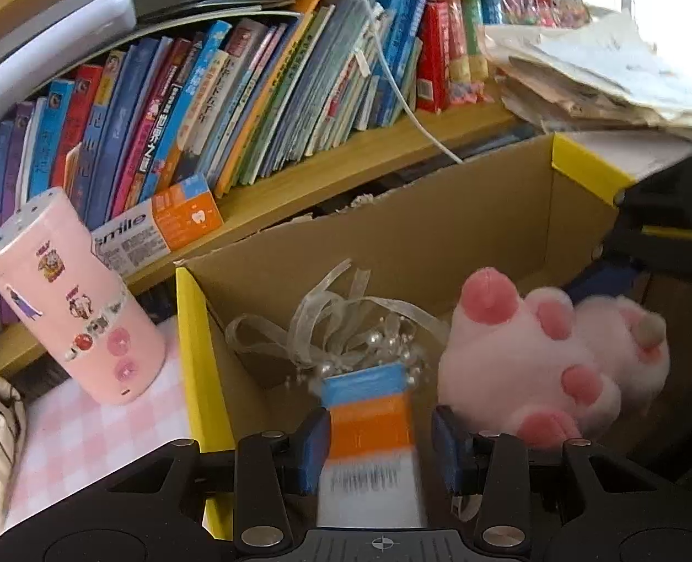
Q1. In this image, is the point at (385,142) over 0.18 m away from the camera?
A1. yes

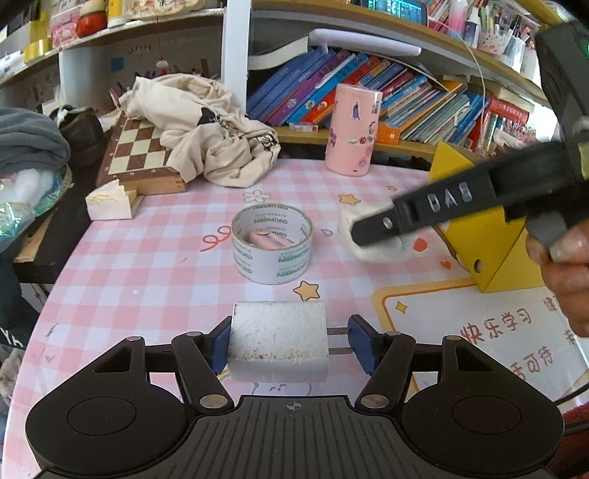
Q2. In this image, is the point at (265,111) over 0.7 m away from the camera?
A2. no

